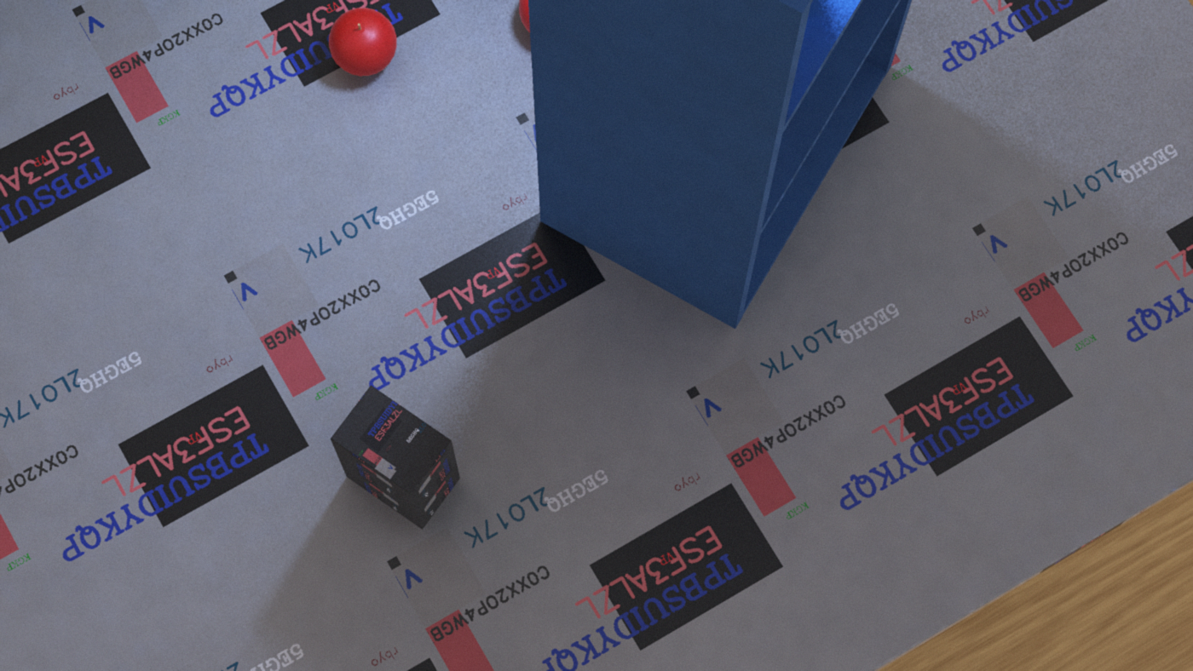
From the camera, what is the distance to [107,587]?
218.5cm

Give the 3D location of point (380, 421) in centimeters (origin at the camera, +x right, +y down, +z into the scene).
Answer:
(-19.5, 7.7, 207.9)

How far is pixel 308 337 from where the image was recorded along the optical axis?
225.7 cm

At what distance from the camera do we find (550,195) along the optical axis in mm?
2205

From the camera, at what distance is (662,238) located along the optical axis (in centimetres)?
213.7

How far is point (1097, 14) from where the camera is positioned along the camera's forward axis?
236.2 cm

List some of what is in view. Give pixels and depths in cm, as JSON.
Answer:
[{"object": "box", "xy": [396, 456], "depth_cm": 206.9}]

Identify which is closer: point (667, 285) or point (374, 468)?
point (374, 468)

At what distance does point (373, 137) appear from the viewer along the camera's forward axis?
231.9 cm

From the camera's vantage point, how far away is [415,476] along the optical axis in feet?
6.77

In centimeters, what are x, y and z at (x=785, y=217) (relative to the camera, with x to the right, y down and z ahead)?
(18.7, -11.7, 228.1)

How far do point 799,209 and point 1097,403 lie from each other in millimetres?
347

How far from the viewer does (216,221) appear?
2.29m

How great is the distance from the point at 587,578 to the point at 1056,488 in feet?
1.51

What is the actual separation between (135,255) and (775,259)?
2.072ft

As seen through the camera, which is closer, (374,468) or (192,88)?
(374,468)

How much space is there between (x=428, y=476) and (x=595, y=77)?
42.3 cm
